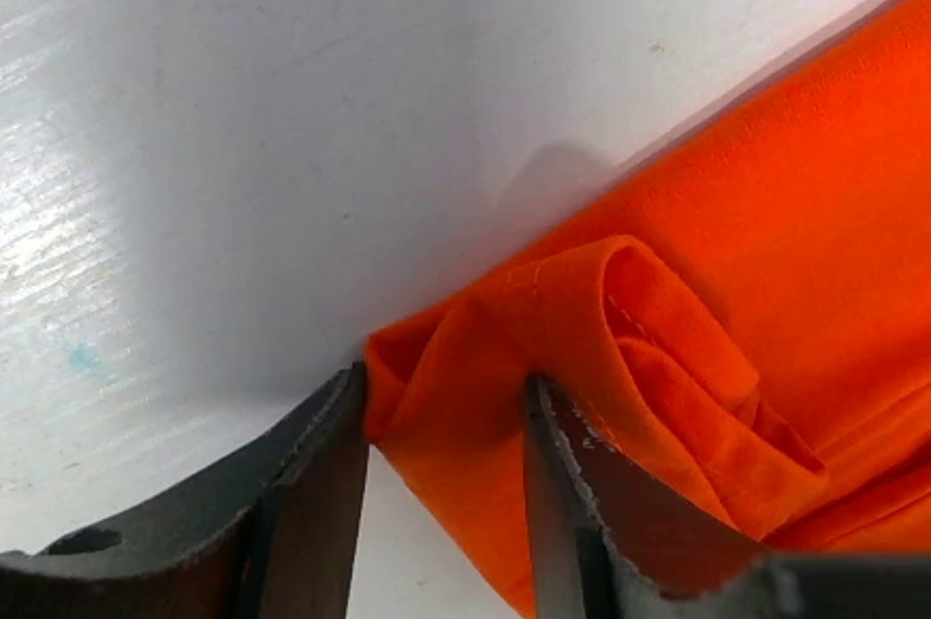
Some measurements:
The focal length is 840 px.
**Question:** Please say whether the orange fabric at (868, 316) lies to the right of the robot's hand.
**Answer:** yes

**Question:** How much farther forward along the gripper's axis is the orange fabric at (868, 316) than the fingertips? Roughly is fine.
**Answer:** Approx. 3cm.

